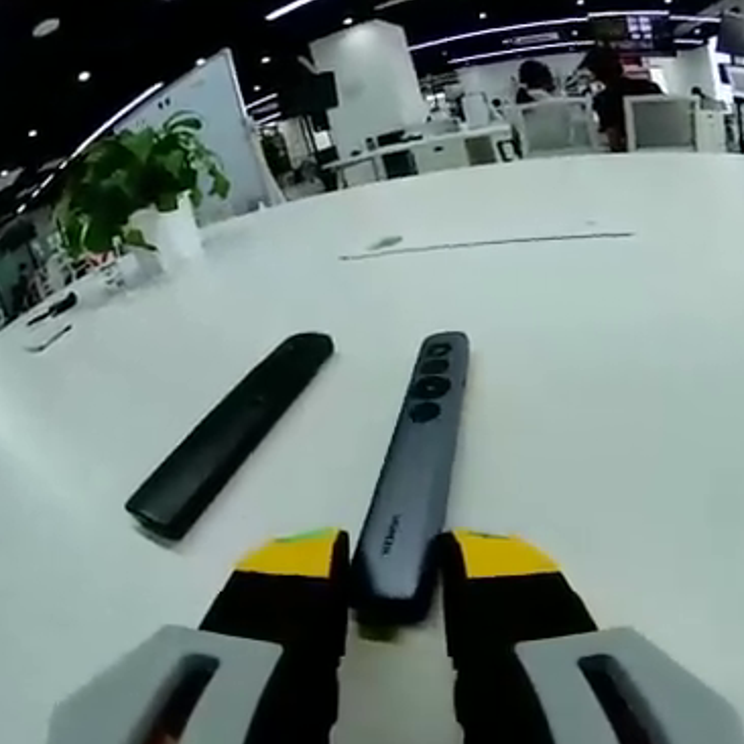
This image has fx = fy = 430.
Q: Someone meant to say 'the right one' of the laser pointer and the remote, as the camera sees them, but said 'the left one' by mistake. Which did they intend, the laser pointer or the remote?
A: the laser pointer
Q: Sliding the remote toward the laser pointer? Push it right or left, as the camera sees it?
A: right
